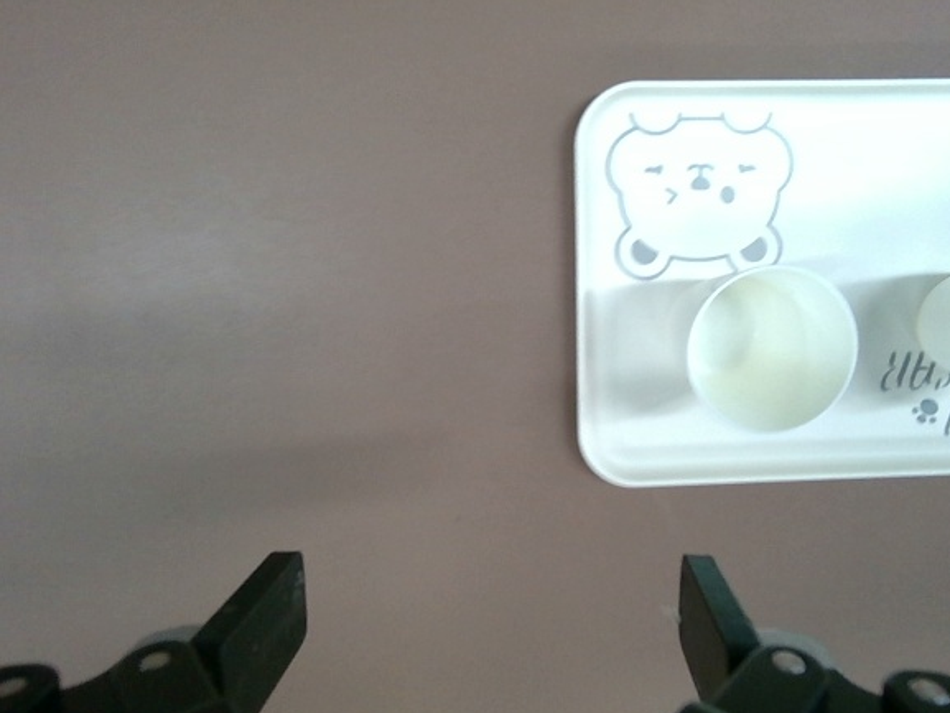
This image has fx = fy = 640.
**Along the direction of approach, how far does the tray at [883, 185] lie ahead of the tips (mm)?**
Approx. 204 mm

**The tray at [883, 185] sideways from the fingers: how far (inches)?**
Right 8.2 in

